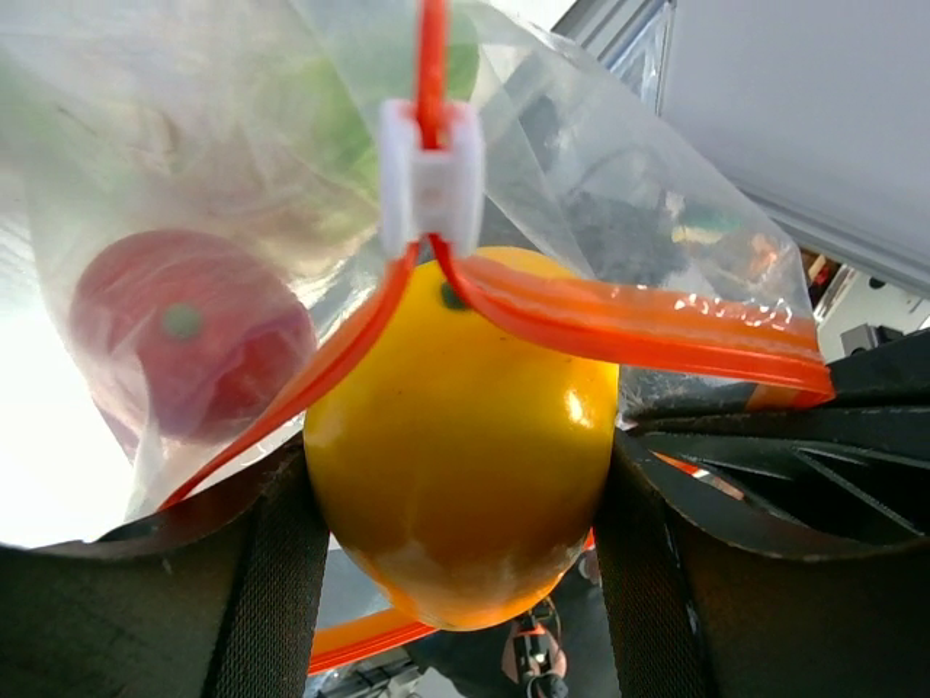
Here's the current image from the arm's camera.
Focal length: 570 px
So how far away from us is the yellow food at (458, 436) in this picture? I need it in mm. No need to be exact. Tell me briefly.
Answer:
Approximately 96mm.
